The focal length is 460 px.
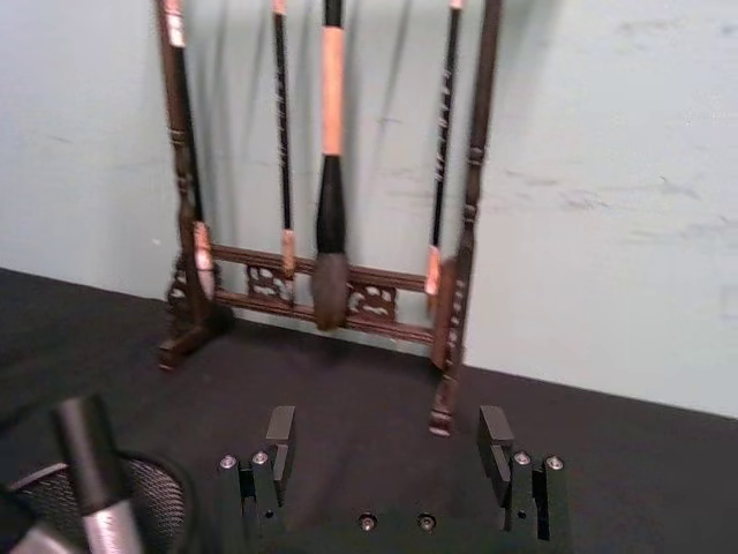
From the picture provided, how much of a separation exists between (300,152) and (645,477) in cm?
36.9

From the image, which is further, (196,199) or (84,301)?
(84,301)

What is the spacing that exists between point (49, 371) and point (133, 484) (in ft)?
0.933

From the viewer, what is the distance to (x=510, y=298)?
0.392 m

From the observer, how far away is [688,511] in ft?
0.923

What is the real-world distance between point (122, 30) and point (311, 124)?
21.9cm

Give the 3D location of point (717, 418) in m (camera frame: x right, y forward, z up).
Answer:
(0.283, 0.362, -0.114)

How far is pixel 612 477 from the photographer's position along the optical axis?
306mm

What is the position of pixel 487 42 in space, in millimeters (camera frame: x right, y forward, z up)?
(75, 279, 145)

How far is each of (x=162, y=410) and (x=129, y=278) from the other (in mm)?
252

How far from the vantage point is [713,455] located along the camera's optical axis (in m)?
0.326

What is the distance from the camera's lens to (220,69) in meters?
0.410

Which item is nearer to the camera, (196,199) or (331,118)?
(331,118)

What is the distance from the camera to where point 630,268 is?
0.350 m

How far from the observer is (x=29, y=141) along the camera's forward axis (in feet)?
1.759

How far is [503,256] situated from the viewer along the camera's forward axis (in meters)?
0.382
